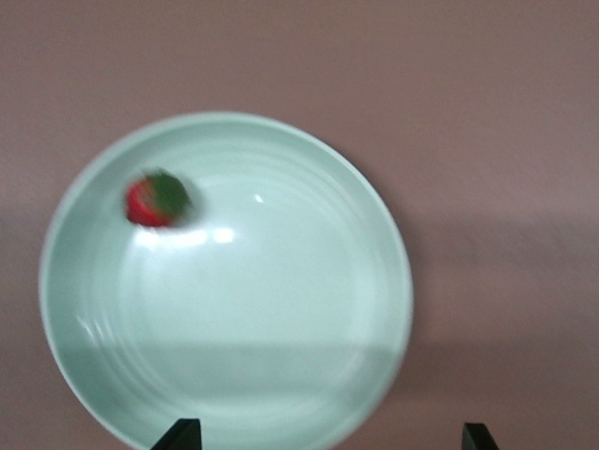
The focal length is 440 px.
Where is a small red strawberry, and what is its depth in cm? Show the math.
Location: (157, 199)
Endpoints: (158, 172), (158, 226)
Span in the image = 226 - 172 = 54 px
Physical span: about 2.9 cm
Distance from the camera = focal length * physical span / span in the image = 440 * 2.9 / 54 = 23.6 cm
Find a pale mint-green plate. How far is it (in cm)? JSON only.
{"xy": [254, 320], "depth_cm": 26.6}
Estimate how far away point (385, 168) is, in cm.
26.4
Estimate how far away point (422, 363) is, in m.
0.279
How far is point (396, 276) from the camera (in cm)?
25.2
